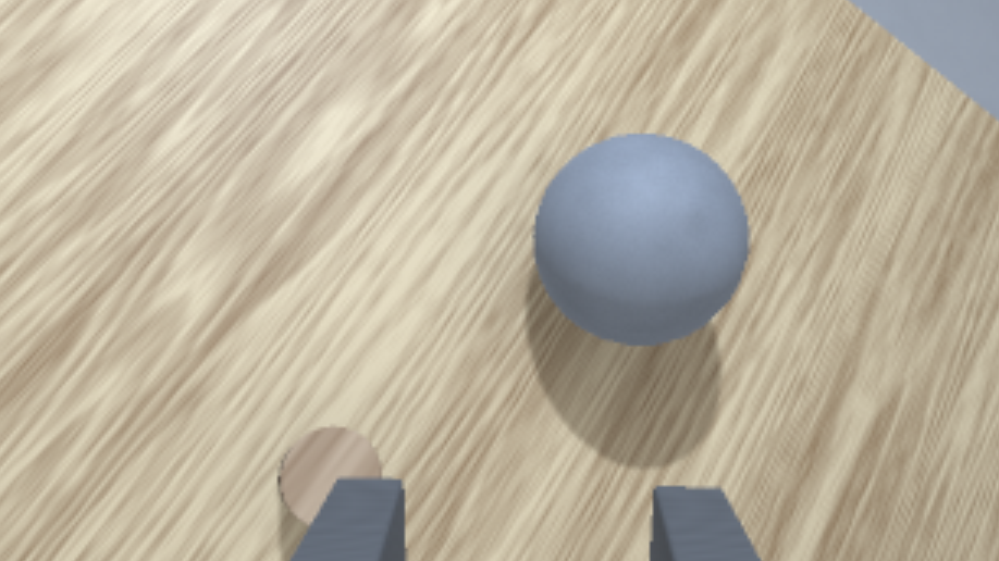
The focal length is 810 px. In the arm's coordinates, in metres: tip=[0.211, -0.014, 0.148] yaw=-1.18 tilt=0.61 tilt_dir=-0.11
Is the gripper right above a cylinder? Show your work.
Cylinder: pixel (321, 468)
Where the gripper would land if it went straight down: (384, 501)
Offset right in the image ≈ -0.021 m
Offset up in the image ≈ 0.009 m
Image right, in the arm's axes = (cos(yaw), sin(yaw)) = (cos(-1.18), sin(-1.18)) = (0.381, -0.925)
Image up, in the arm's axes = (-sin(yaw), cos(yaw)) = (0.925, 0.381)
Move = offset right × image right + offset up × image up = -0.021 × (0.381, -0.925) + 0.009 × (0.925, 0.381) = (0.000, 0.023) m
Goal = tip + move = (0.211, -0.014) + (0.000, 0.023) = (0.211, 0.009) m
Distance to move = √(0.000² + 0.023²) = 0.023 m
Lined up (within 0.02 m)? 0.023 ≥ 0.02, so no
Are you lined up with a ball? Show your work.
Ball: pixel (641, 239)
Where the gripper would land if it went straight down: (384, 501)
Offset right in the image ≈ 0.058 m
Offset up in the image ≈ 0.071 m
Image right, in the arm's axes = (cos(yaw), sin(yaw)) = (cos(-1.18), sin(-1.18)) = (0.381, -0.925)
Image up, in the arm's axes = (-sin(yaw), cos(yaw)) = (0.925, 0.381)
Move = offset right × image right + offset up × image up = 0.058 × (0.381, -0.925) + 0.071 × (0.925, 0.381) = (0.088, -0.027) m
Goal = tip + move = (0.211, -0.014) + (0.088, -0.027) = (0.299, -0.041) m
Distance to move = √(0.088² + (-0.027)²) = 0.092 m
Lined up (within 0.02 m)? 0.092 ≥ 0.02, so no
